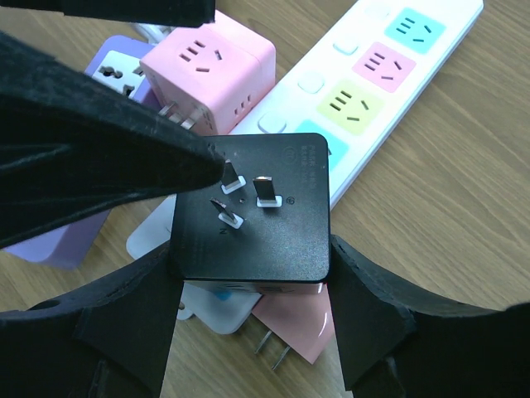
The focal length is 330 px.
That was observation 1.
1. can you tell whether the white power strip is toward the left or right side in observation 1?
Right
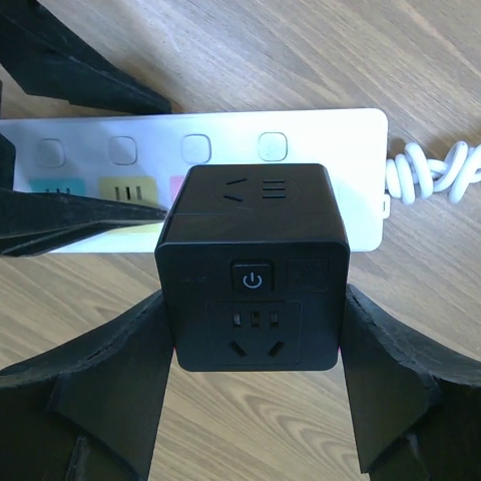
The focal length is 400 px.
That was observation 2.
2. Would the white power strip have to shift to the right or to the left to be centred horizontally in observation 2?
Right
